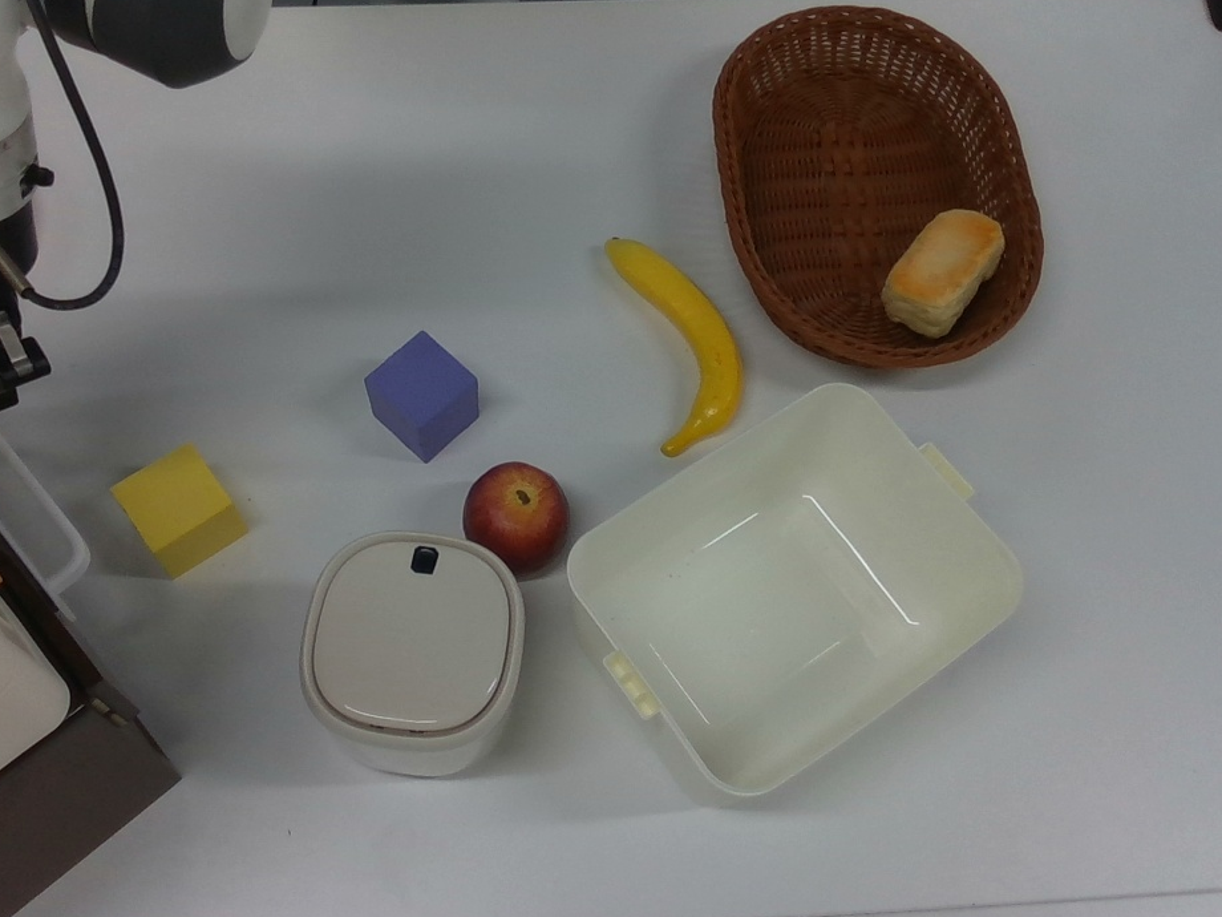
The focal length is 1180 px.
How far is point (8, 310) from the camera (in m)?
0.644
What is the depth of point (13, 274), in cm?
63.2
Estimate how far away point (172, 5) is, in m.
0.541
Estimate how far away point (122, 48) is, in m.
0.567
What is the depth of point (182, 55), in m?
0.564
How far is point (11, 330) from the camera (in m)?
0.652
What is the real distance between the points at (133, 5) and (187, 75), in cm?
4.3
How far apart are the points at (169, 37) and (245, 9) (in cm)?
3.9
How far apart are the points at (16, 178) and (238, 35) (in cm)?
13.1
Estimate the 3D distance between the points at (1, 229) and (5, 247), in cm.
1.3
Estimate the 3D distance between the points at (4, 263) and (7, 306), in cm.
2.9
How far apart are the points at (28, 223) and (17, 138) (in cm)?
6.6
